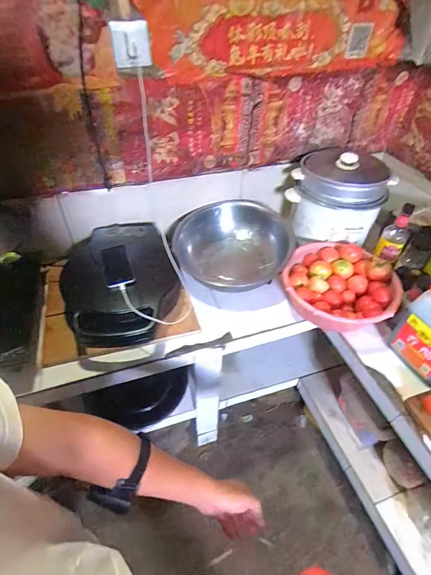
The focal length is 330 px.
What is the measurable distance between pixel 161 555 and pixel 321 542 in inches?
22.27

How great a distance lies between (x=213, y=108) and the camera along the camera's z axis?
37.63 inches

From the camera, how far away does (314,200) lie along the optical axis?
1.05 m

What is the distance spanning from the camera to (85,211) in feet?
3.31

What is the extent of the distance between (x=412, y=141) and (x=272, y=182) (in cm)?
52.4

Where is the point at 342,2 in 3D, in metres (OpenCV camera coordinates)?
(0.344, -0.769, 0.889)

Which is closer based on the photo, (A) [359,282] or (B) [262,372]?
(A) [359,282]

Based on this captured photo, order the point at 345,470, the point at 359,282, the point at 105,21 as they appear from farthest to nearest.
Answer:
the point at 345,470, the point at 359,282, the point at 105,21

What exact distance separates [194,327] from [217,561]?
0.88 m

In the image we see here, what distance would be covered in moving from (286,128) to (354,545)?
1451 millimetres

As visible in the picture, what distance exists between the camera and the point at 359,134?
1.15m

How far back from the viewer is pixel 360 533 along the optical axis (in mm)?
1188

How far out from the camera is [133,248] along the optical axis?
96.0 centimetres

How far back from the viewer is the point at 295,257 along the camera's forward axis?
1032mm

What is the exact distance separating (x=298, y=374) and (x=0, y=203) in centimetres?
112.8

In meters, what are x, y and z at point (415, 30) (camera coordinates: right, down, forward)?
(0.599, -0.771, 0.988)

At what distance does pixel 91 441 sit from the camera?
0.43 metres

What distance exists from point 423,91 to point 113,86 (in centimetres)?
100.2

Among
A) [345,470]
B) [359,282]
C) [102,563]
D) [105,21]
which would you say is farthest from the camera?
[345,470]

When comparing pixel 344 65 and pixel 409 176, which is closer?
pixel 344 65

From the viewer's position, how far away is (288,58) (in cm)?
93.7

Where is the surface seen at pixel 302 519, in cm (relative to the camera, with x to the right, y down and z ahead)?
(32.2, 85.8, 121.6)

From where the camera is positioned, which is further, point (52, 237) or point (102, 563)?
point (52, 237)
